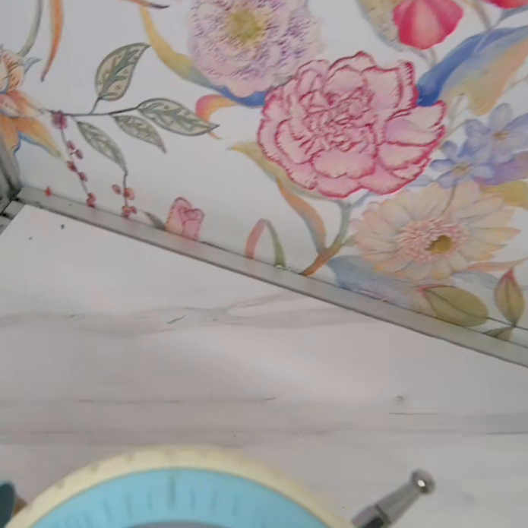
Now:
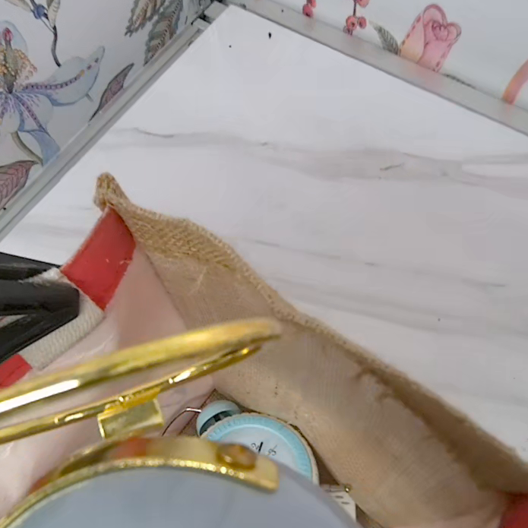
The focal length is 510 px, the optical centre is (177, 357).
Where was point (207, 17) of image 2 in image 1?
[7, 214]
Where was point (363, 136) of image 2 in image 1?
[150, 298]
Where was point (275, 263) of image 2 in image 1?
[97, 416]
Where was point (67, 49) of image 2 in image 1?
out of view
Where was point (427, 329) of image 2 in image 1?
[227, 445]
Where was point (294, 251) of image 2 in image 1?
[111, 402]
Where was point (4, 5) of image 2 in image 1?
out of view
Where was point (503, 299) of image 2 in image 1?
[275, 408]
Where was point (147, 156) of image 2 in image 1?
out of view
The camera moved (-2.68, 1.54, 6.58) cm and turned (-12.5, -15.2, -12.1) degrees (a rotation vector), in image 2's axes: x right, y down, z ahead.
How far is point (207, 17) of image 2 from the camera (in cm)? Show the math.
In image 1: (7, 214)
Lens distortion: small, but non-square pixels can throw off triangulation
Depth ≈ 58.8 cm
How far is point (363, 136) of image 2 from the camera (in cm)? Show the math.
In image 1: (150, 298)
Lens distortion: small, but non-square pixels can throw off triangulation
Depth ≈ 45.7 cm
